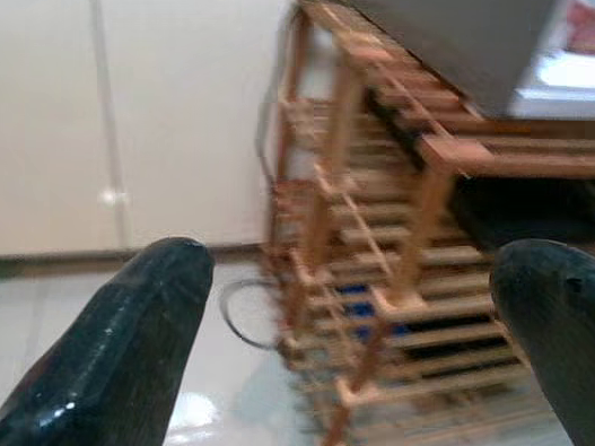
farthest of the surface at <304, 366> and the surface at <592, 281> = The surface at <304, 366>
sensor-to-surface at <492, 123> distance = 0.46 metres
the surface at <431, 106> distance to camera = 0.48 metres
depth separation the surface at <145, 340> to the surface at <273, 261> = 1.02 metres
